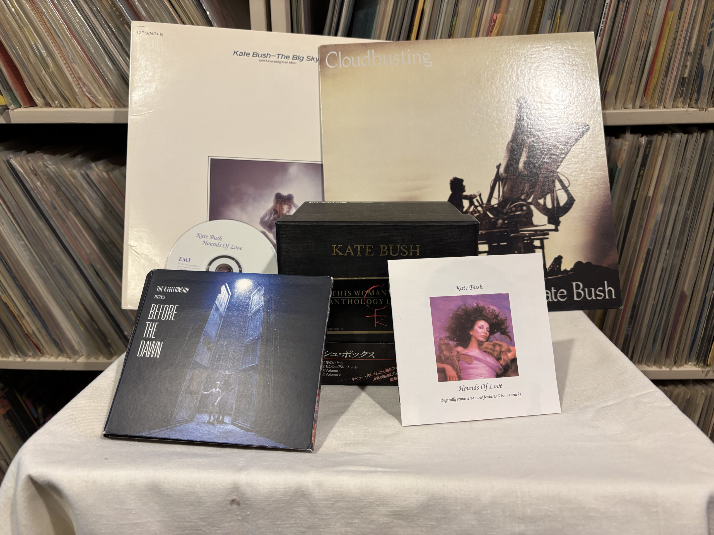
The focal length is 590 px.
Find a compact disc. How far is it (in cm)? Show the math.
Position in the image: (223, 249)
Opposite edges: (172, 249), (273, 249)
Apparent span = 273 - 172 = 101 px
Actual span: about 10.5 cm
Depth = focal length * actual span / apparent span = 590 * 10.5 / 101 = 61.3 cm
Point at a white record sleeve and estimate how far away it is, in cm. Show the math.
Position in the image: (216, 134)
Opposite edges: (121, 303), (275, 33)
Apparent span = sqrt((275 - 121)^2 + (303 - 33)^2) = 311 px
Actual span: about 33.0 cm
Depth = focal length * actual span / apparent span = 590 * 33.0 / 311 = 62.6 cm
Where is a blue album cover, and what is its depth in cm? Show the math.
Position in the image: (224, 359)
Opposite edges: (115, 394), (323, 332)
Apparent span = sqrt((323 - 115)^2 + (394 - 332)^2) = 217 px
Actual span: about 17.2 cm
Depth = focal length * actual span / apparent span = 590 * 17.2 / 217 = 46.8 cm
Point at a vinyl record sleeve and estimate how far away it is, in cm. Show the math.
Position in the image: (482, 146)
Opposite edges: (320, 54), (611, 219)
Apparent span = sqrt((611 - 320)^2 + (219 - 54)^2) = 335 px
Actual span: about 35.0 cm
Depth = focal length * actual span / apparent span = 590 * 35.0 / 335 = 61.6 cm
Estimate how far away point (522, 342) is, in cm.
48.8
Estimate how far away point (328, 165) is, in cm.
62.5
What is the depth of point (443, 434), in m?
0.456
